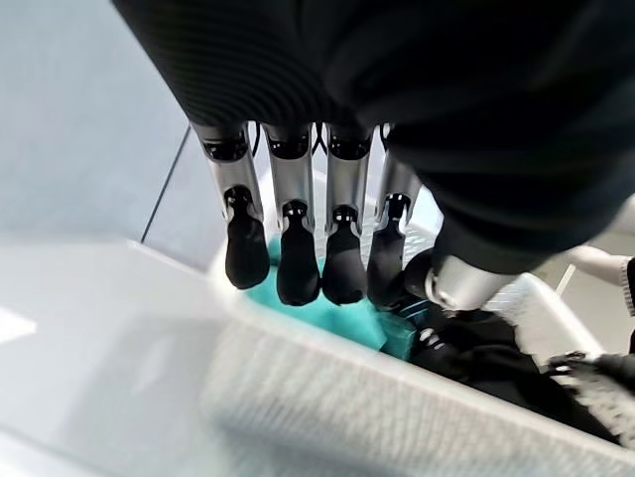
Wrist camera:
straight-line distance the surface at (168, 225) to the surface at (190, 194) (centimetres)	7.7
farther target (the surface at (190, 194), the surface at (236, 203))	surface at (190, 194)
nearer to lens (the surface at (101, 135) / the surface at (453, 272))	surface at (453, 272)
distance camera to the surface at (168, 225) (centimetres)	61.6
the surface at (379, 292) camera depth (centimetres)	13.4
